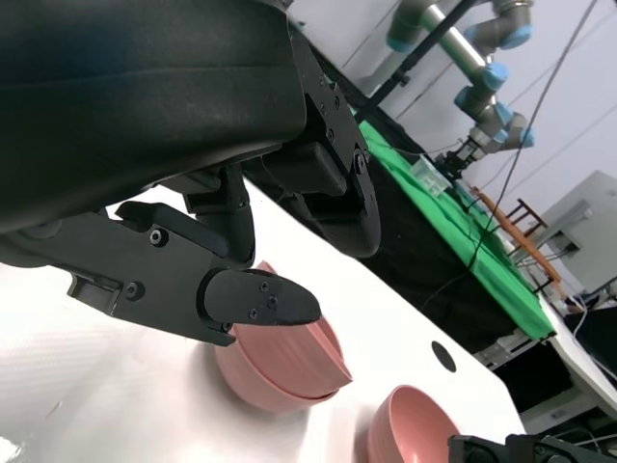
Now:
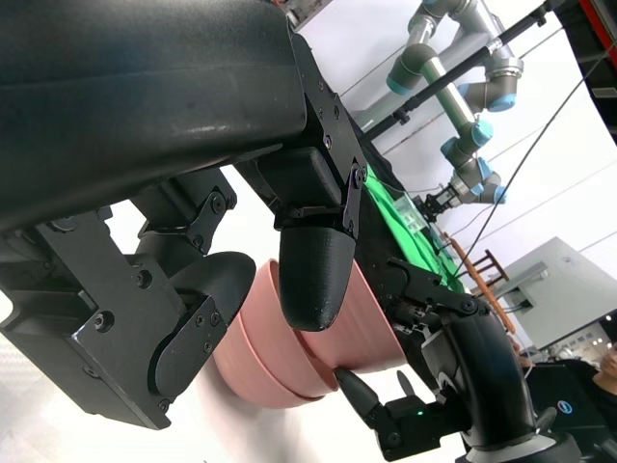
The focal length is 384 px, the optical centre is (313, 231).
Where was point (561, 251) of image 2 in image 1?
[604, 185]
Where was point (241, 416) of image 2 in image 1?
[257, 422]
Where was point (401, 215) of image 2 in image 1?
[420, 180]
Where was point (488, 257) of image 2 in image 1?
[522, 205]
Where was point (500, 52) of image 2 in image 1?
out of view
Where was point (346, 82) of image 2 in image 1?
[347, 50]
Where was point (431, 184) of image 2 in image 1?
[450, 140]
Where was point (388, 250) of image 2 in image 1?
[411, 218]
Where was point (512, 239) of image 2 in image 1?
[547, 182]
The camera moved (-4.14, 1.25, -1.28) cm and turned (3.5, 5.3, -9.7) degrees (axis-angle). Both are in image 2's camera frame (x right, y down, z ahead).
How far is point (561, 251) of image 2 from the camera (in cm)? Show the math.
Same point in image 1: (604, 185)
Lens distortion: small
Corrected for the turn = (604, 185) rotated by (-3.5, -5.3, 9.7) degrees = (553, 254)
Parallax in x = 553 − 561 = -8 px, too small to triangulate
Depth ≈ 159.1 cm
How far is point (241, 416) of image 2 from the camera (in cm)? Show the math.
Same point in image 1: (257, 422)
Lens distortion: small
Corrected for the turn = (257, 422) rotated by (-3.5, -5.3, 9.7) degrees = (182, 441)
Parallax in x = 182 − 241 = -59 px
Pixels from centre = 182 − 313 = -131 px
Depth = (focal length × move right − pixels from centre × move ahead) ÷ parallax = (384 × (-4.14) − (-131) × (-1.28)) ÷ (-59) = (-1589.76 − 167.68) ÷ (-59) = -1757.44 ÷ (-59) = 29.8 cm
